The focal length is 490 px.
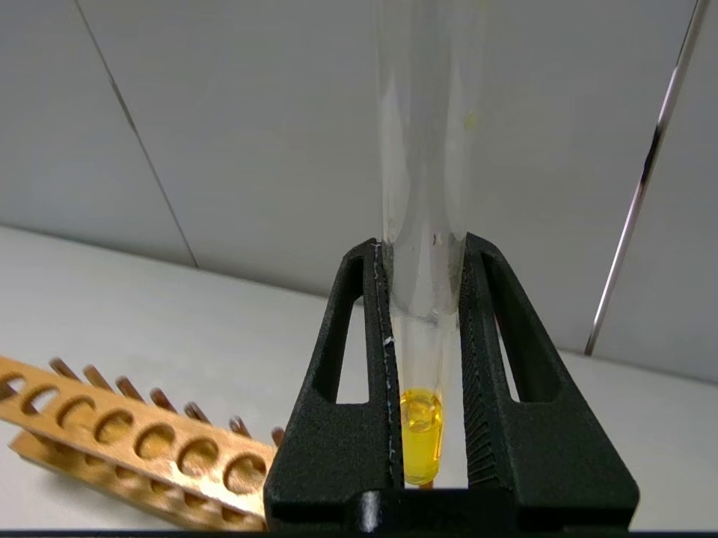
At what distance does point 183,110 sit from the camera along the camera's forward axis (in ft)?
1.291

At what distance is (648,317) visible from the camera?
342 mm

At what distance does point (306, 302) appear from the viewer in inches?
18.68

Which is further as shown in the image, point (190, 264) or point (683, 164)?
point (190, 264)

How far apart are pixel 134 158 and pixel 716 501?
1.720 ft

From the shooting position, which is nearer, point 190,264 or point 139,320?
point 139,320

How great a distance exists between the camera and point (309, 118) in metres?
0.349

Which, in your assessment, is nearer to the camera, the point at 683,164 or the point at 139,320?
the point at 683,164

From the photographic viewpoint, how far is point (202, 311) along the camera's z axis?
481 mm

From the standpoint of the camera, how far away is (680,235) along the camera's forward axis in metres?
0.292

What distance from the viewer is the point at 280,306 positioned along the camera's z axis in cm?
47.3

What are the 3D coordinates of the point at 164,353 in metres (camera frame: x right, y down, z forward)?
(-0.175, 0.077, 0.445)

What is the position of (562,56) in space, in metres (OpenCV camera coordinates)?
(0.108, -0.113, 0.254)

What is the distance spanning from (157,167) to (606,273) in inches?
15.30

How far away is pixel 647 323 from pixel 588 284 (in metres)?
0.054

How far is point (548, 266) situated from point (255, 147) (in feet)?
0.794

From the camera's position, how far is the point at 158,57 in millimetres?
368
